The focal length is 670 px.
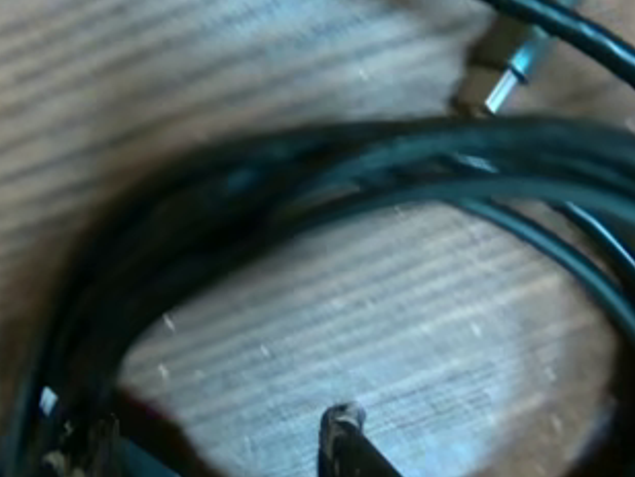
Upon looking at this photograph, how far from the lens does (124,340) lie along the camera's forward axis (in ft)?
0.40

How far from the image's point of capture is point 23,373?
0.400 feet

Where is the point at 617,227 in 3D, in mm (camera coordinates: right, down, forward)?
(56, -2, 133)

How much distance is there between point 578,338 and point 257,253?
0.07m

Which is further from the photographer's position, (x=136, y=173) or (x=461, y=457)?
(x=461, y=457)

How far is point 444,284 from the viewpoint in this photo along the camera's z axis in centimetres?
13.4

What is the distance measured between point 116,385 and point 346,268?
2.00 inches

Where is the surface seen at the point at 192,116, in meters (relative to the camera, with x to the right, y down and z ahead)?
(-0.023, -0.023, 0.121)

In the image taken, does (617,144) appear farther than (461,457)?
No

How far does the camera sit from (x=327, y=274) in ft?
0.43

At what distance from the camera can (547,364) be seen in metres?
0.14

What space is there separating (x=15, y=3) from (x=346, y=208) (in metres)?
0.07

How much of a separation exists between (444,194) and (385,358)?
0.04 metres

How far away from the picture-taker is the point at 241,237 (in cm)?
12.3

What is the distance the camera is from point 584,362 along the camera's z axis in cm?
14.1

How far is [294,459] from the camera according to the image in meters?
0.14

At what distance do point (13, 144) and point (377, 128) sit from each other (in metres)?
0.07

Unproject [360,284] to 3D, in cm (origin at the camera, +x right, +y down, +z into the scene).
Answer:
(0.8, 0.9, 13.2)

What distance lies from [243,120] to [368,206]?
1.09 inches

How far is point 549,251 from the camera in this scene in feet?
0.43
